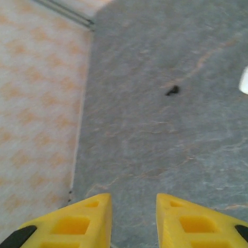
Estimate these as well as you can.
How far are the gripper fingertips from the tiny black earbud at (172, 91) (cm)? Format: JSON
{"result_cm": 36.1}

